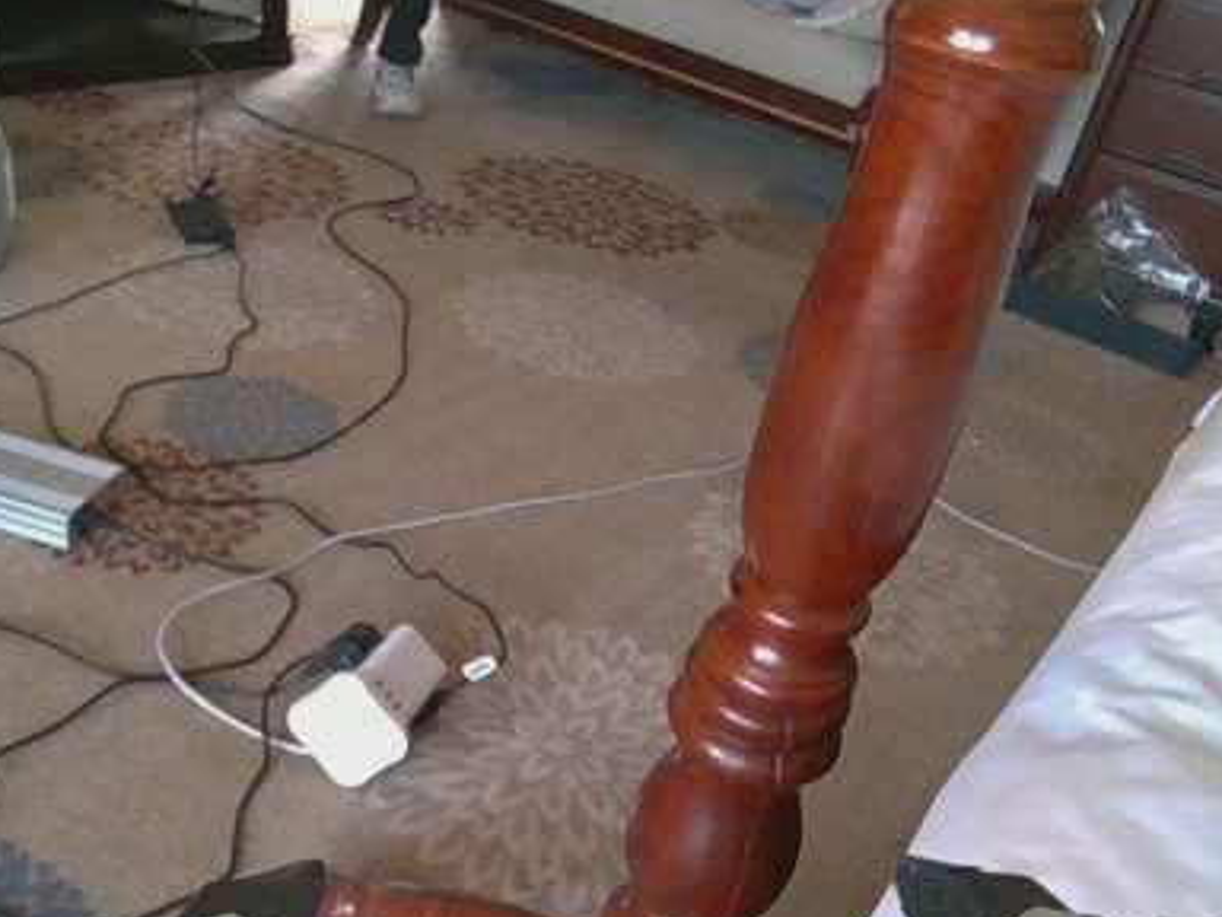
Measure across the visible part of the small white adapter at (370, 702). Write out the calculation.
Actual size ≈ 9.6 cm
Edges: (348, 673), (409, 751)
Apparent size = sqrt((409 - 348)^2 + (751 - 673)^2) = 99 px
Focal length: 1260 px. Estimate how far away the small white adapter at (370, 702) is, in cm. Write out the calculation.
Distance = focal length * actual size / apparent size = 1260 * 9.6 / 99 = 122.2 cm
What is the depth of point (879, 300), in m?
0.572
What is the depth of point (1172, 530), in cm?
68.9
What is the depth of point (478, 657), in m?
1.386
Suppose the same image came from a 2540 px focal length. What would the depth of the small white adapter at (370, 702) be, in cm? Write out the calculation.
Distance = focal length * actual size / apparent size = 2540 * 9.6 / 99 = 246.3 cm
